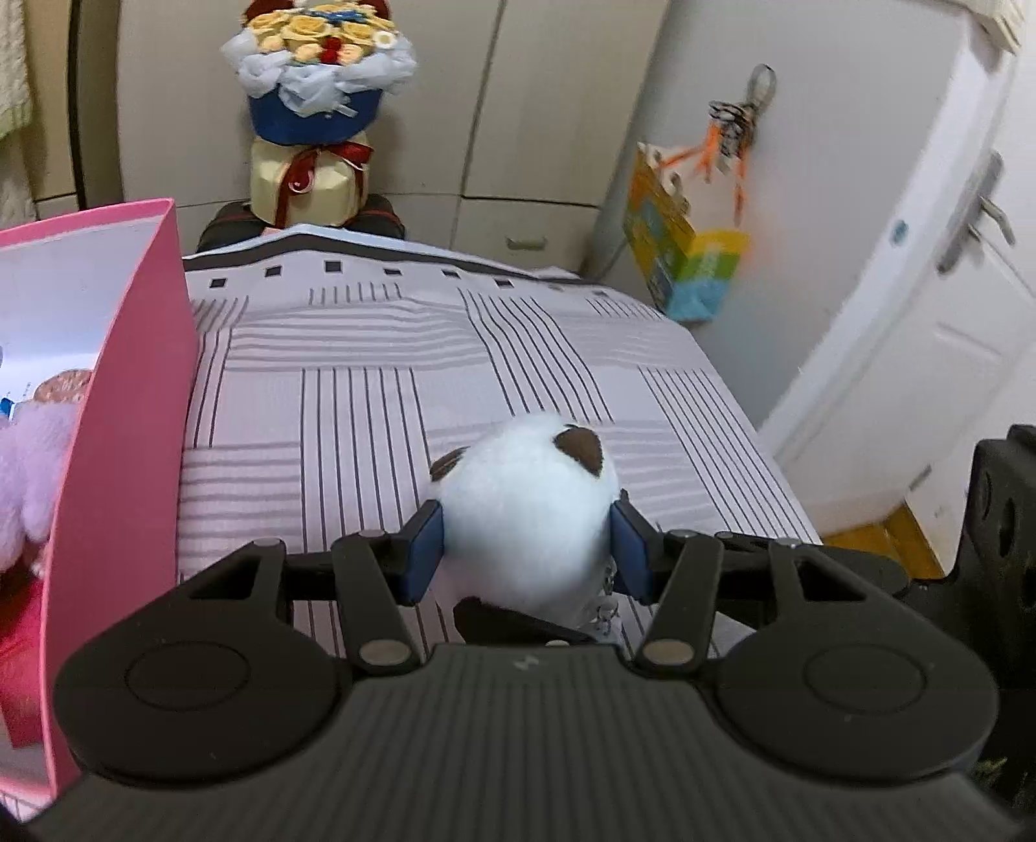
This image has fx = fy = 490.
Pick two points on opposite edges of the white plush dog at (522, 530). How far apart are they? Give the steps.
Real size ≈ 6.3 cm
Endpoints: (517, 611), (530, 414)
Apparent size = √((530 − 517)² + (611 − 414)²) = 197 px
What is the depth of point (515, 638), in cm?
12.7
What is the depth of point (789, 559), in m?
0.084
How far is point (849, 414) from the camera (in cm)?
71.4
